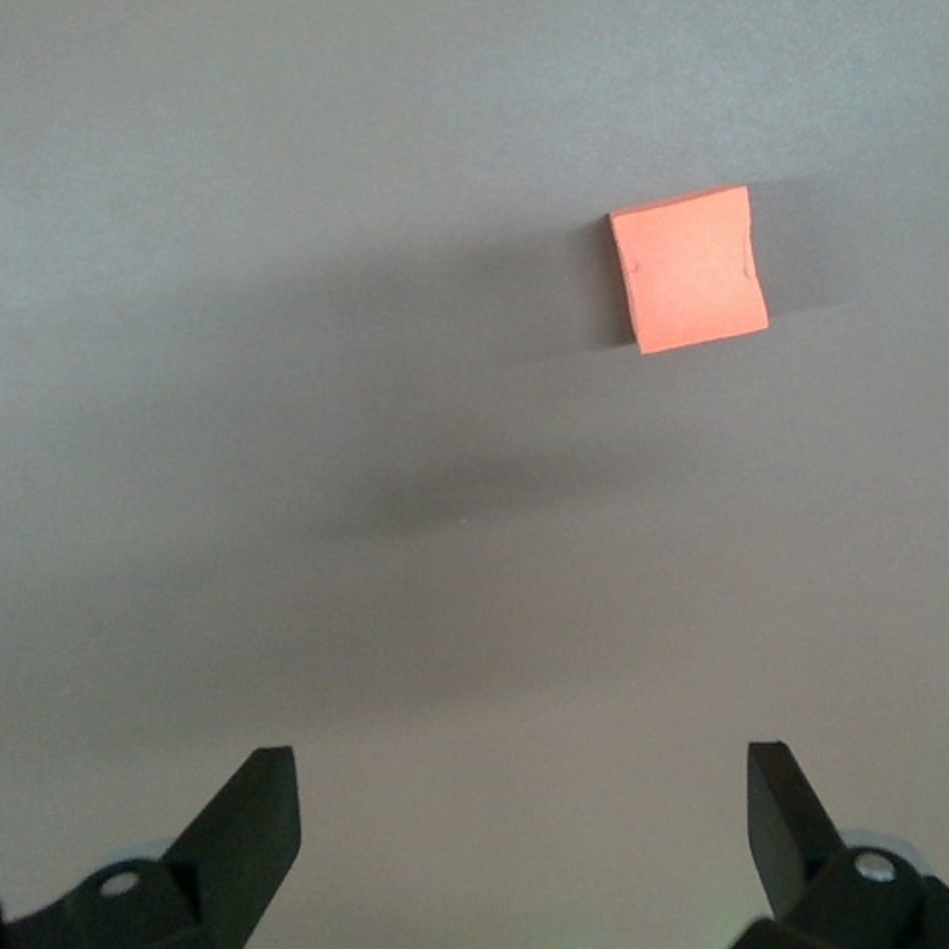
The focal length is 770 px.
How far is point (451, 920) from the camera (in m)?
0.567
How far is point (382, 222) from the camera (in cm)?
38.7
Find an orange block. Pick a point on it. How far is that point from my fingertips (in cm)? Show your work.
Where the fingertips would meet: at (524, 756), depth ≈ 16.4 cm
Orange block: at (685, 248), depth ≈ 34.9 cm
Forward = object depth - fingertip depth = 34.9 - 16.4 = 18.5 cm
Right of the fingertips ≈ 6.1 cm
Down from the fingertips ≈ -16.5 cm
Straight-line distance = sqrt(forward^2 + right^2 + down^2) = sqrt(18.5^2 + 6.1^2 + (-16.5)^2) = 25.5 cm
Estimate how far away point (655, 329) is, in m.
0.361
